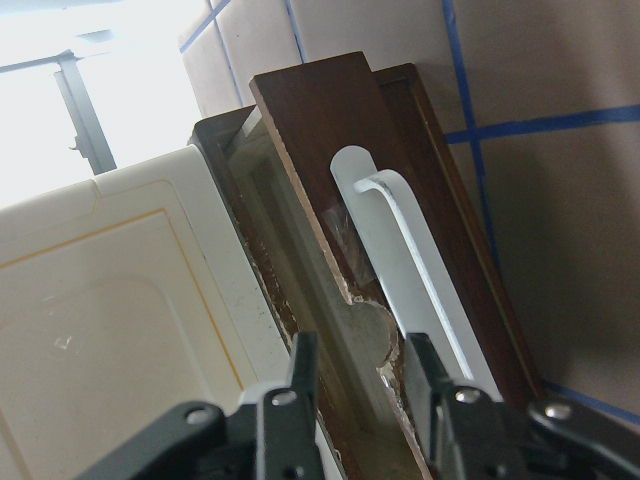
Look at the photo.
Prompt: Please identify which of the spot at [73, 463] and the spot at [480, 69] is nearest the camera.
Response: The spot at [73, 463]

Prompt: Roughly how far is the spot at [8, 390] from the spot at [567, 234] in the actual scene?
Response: 38.3 cm

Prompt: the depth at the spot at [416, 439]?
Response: 27.3 cm

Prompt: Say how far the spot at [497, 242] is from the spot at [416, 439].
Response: 20.3 cm

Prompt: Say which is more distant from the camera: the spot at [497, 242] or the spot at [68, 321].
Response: The spot at [497, 242]

